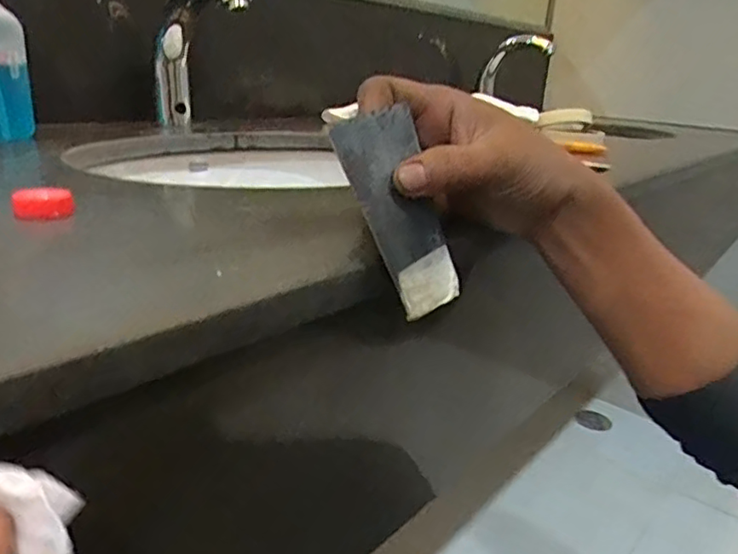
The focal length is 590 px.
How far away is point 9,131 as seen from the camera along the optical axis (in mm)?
562

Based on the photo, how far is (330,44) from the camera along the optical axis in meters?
1.040

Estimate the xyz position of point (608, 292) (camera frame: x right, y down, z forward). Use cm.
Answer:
(15.1, 1.0, 37.1)

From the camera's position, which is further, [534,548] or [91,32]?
[534,548]

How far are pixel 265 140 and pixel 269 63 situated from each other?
1.274 ft

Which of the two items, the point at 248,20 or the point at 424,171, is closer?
the point at 424,171

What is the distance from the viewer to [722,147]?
4.581ft

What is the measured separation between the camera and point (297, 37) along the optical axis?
3.409 ft

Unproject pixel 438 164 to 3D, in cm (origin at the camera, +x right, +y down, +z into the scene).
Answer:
(3.3, -5.4, 28.4)

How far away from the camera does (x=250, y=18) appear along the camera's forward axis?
1.031 metres

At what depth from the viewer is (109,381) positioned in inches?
7.41

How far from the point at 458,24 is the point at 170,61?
0.657 m

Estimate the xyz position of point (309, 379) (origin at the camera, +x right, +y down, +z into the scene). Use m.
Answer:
(-0.066, 0.114, 0.655)

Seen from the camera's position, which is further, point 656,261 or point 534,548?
point 534,548

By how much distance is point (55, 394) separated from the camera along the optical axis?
0.579 feet

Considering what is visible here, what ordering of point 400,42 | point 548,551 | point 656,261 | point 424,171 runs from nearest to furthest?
point 424,171, point 656,261, point 400,42, point 548,551

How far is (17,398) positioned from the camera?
0.168m

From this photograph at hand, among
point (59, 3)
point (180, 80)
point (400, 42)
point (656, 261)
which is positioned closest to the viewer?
point (656, 261)

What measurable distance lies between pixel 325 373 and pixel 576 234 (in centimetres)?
36.5

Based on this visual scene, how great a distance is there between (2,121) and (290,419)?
438 mm

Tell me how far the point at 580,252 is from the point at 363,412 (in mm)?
371

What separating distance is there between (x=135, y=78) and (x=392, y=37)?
47.0 cm

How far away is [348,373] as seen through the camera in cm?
64.8
